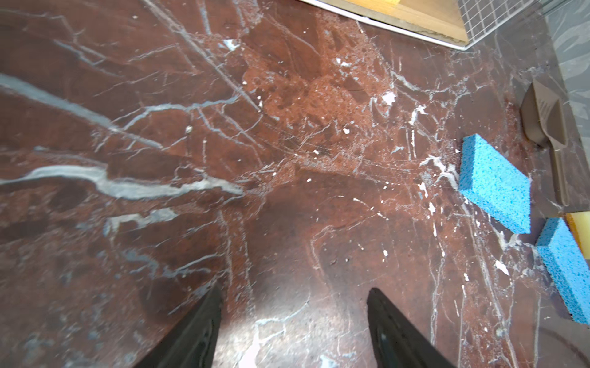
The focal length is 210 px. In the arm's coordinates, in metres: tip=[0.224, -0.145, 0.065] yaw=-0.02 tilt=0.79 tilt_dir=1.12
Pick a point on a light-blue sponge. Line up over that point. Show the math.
Light-blue sponge: at (494, 185)
Going straight down, the gripper lands at: (259, 278)
Offset right in the image ≈ 0.288 m
Offset up in the image ≈ 0.084 m
Image right, in the arm's axes = (cos(yaw), sin(yaw)) = (cos(-0.02), sin(-0.02)) = (1.000, -0.020)
Image up, in the arm's axes = (-sin(yaw), cos(yaw)) = (0.020, 1.000)
Move = offset right · image right + offset up · image up = 0.288 · (1.000, -0.020) + 0.084 · (0.020, 1.000) = (0.290, 0.078) m
Goal = tip + move = (0.224, -0.145) + (0.290, 0.078) = (0.514, -0.067) m
Length of the move = √(0.290² + 0.078²) = 0.300 m
Lined up to begin with (within 0.02 m)? 0.300 ≥ 0.02, so no
